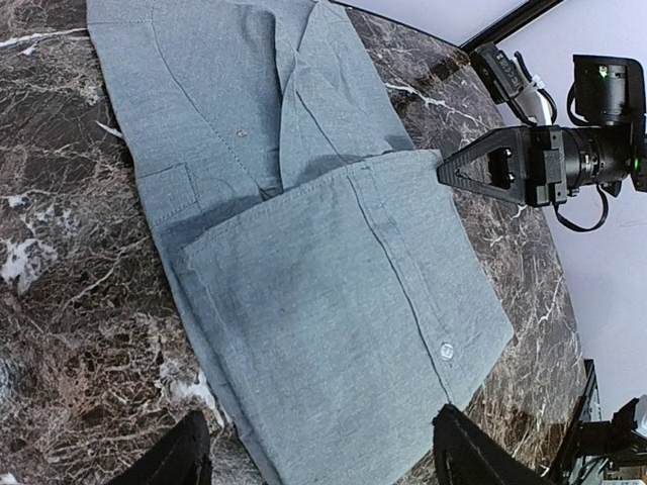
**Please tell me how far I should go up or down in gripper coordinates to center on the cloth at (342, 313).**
Down: 3.0 centimetres

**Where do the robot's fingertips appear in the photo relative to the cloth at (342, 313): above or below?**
Below

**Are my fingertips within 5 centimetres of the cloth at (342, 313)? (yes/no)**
No

